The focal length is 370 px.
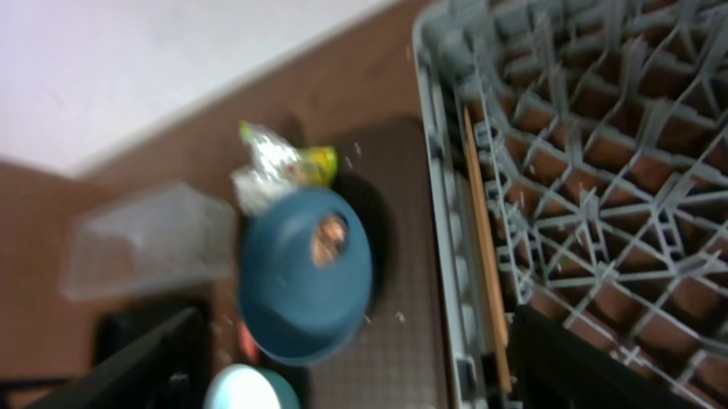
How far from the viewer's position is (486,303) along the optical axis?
0.33m

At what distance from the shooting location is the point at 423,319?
0.39 meters

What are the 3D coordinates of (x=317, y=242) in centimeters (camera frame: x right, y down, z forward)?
(-5.2, 4.8, 45.3)

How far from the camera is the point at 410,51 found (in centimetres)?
48.5

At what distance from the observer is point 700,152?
29.6 cm

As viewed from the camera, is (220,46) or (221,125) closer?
(220,46)

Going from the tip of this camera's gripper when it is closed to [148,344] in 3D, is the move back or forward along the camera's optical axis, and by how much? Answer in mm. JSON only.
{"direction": "back", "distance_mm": 20}

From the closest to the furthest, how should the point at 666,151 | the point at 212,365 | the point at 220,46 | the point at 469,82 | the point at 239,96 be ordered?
the point at 666,151 < the point at 469,82 < the point at 212,365 < the point at 220,46 < the point at 239,96

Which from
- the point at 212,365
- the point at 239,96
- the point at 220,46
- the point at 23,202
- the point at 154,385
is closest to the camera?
the point at 154,385

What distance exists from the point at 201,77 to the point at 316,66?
0.731 ft

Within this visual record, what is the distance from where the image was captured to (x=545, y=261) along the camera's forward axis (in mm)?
333

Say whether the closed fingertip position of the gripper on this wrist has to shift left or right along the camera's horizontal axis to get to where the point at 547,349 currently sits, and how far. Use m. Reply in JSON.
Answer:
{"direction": "right", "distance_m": 0.036}

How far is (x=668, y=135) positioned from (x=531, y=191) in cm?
11.6

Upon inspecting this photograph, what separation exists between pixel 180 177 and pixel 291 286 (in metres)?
0.36

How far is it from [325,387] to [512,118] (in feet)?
1.20

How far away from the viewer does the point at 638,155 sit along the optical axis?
31.3 centimetres

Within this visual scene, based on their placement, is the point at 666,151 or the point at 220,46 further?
the point at 220,46

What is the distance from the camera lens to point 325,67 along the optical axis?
22.06 inches

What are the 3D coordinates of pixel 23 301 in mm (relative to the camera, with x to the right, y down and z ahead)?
(-775, 227, 840)

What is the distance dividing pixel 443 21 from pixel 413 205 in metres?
0.20

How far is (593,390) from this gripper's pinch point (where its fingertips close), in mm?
52

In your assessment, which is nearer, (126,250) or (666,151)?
(666,151)

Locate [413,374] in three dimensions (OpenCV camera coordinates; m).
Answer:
(0.055, 0.177, 0.380)

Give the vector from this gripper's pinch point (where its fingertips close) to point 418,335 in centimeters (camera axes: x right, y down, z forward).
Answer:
(6.1, 10.5, 29.3)

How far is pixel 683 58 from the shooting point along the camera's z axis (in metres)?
0.31

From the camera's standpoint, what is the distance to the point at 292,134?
56.3 cm

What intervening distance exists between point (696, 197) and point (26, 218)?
1214mm
